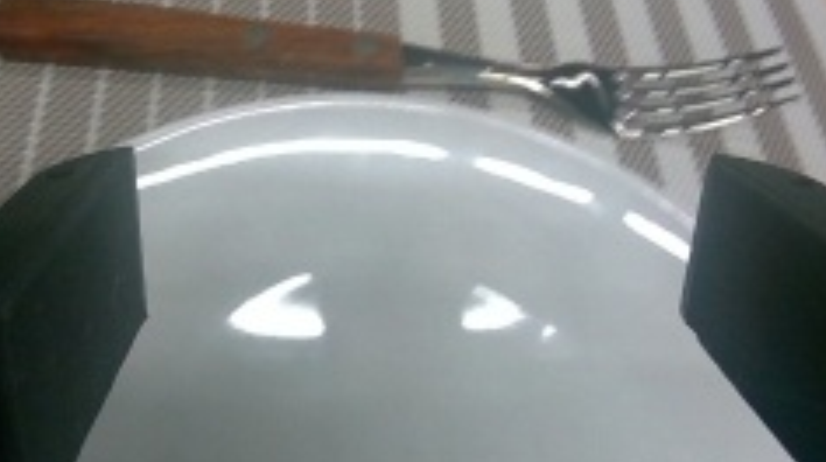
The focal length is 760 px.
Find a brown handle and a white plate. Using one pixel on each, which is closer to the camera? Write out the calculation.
Brown handle: pixel (71, 29), depth ≈ 18.0 cm
White plate: pixel (425, 411), depth ≈ 15.3 cm
Depths: 15.3 < 18.0
Answer: white plate
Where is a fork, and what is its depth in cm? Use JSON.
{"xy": [663, 99], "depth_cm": 21.5}
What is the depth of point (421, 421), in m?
0.152
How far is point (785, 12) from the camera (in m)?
0.246
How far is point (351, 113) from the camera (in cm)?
17.0
